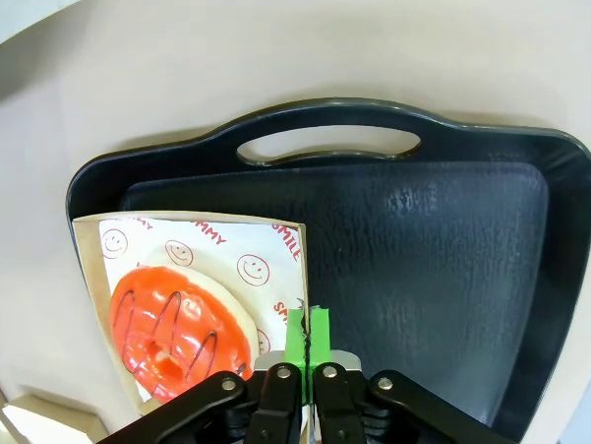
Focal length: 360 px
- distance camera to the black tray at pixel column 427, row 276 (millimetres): 188
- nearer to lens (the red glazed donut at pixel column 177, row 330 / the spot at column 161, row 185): red glazed donut at pixel column 177, row 330
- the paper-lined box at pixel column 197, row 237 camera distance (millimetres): 161
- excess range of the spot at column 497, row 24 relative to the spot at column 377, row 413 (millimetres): 55
